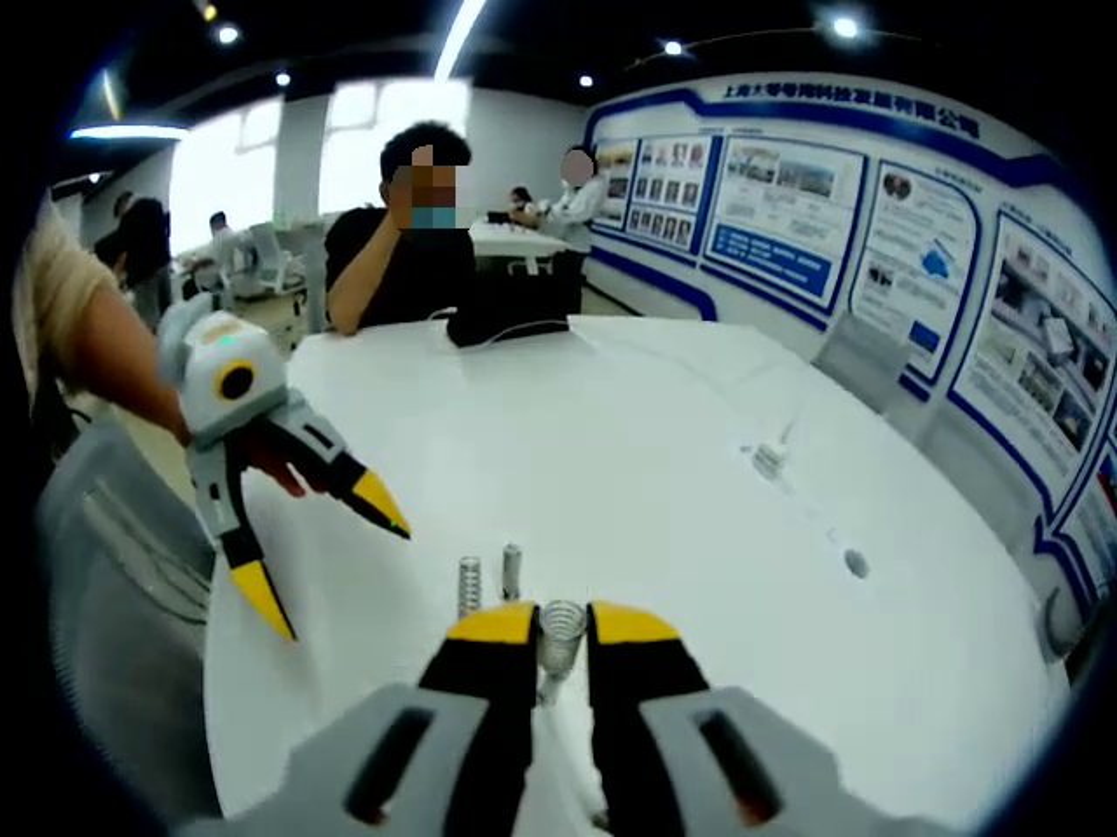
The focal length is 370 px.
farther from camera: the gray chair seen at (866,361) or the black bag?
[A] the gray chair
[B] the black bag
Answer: [A]
